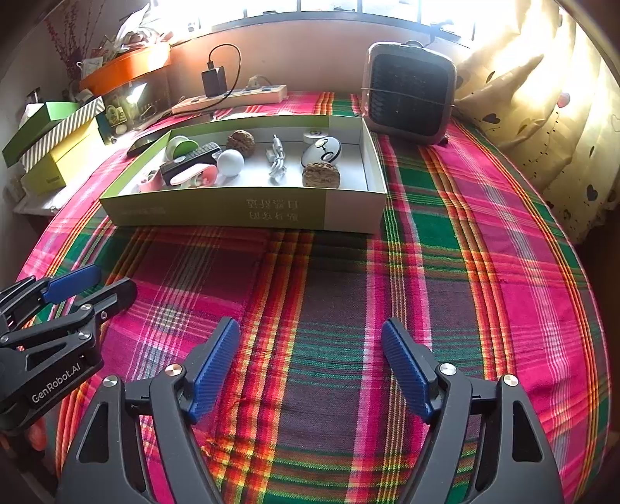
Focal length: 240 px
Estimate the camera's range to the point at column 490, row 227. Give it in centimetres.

17.1 cm

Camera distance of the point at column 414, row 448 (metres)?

0.080 m

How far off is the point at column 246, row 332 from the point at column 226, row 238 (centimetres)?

7.3 cm

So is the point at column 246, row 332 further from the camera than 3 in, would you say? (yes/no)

yes

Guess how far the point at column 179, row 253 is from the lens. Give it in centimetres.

15.7 cm

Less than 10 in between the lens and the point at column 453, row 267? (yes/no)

yes

